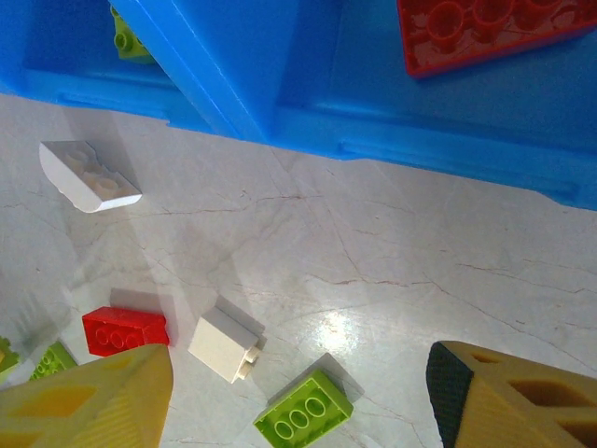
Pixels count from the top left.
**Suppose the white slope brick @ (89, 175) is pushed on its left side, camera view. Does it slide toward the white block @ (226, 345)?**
Yes

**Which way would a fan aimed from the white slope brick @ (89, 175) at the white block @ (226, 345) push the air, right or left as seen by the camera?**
Right

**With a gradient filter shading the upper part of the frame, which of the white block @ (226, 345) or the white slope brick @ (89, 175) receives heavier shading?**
The white slope brick

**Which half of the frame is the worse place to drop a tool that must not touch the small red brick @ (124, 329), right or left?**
Left

